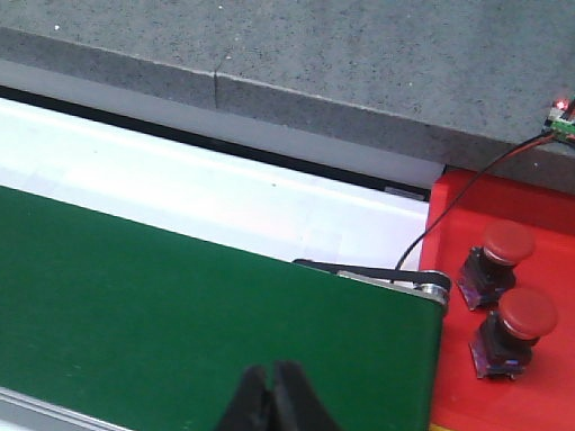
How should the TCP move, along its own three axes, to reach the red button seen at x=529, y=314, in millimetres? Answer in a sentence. Measured from the fingertips in the end effector's frame, the red button seen at x=529, y=314 lies 171 millimeters right, 96 millimeters down and 239 millimeters forward.
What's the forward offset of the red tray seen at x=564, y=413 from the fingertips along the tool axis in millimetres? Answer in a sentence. Counting only the direction the gripper points, the red tray seen at x=564, y=413 is ahead of the jaw tips by 247 millimeters.
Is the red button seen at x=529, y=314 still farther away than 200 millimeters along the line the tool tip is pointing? yes
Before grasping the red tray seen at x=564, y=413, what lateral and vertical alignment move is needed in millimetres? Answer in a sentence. Depth aside, aligning with the red tray seen at x=564, y=413 needs a move of 214 millimeters right and 180 millimeters down.
